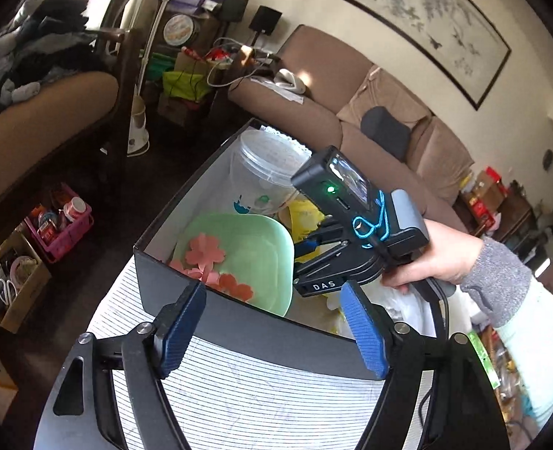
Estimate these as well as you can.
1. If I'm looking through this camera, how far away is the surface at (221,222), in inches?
9.5 inches
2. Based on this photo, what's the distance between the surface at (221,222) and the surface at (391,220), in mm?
173 millimetres
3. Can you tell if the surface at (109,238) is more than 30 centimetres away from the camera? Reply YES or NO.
YES
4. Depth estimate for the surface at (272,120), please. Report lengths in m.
0.978 metres
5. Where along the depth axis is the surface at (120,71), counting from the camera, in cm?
44.7 centimetres
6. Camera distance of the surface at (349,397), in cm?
21.3 centimetres
